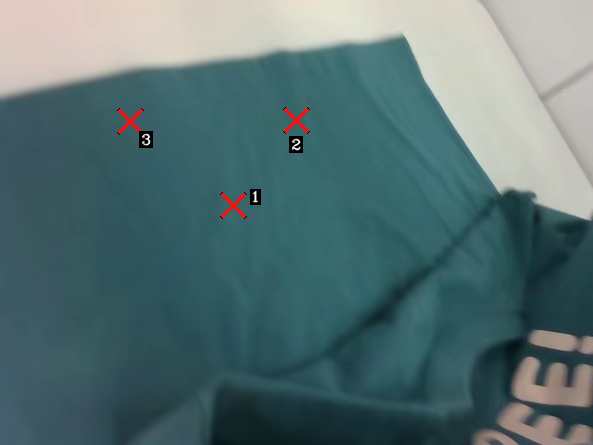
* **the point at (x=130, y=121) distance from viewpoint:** 13in
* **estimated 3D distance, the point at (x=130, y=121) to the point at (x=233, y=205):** 3in
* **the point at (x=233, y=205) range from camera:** 14in
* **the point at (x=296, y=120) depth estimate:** 17in
